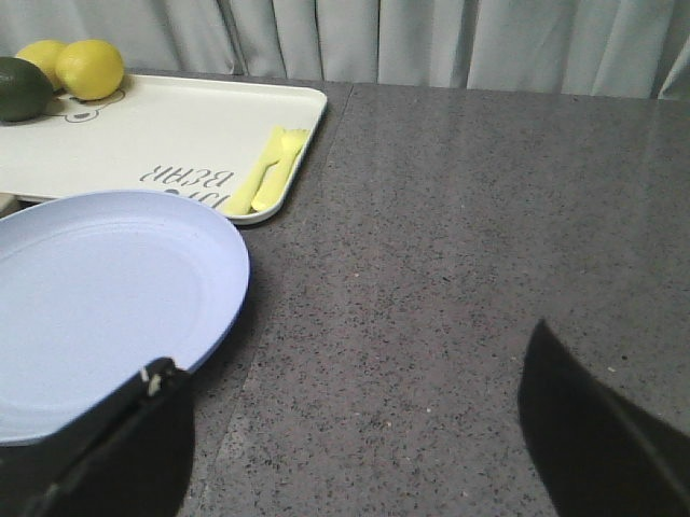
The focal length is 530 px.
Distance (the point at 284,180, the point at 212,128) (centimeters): 14
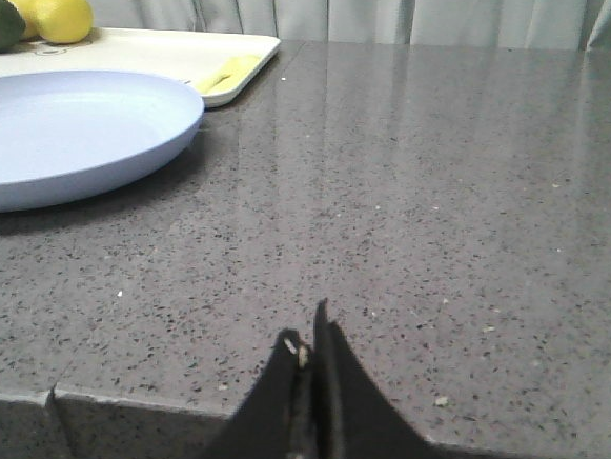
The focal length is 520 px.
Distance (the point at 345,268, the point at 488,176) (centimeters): 15
